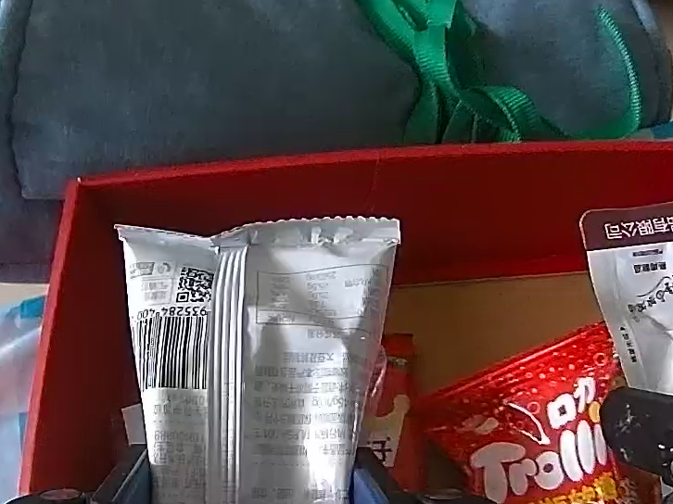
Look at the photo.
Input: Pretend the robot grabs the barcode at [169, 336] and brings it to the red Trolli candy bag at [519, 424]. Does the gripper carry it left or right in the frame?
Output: Right
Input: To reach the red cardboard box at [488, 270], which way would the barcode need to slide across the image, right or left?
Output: Right
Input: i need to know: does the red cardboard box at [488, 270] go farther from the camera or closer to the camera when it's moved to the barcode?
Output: Closer
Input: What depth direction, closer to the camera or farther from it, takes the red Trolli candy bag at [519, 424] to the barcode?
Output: Closer
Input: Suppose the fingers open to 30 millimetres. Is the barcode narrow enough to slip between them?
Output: Yes
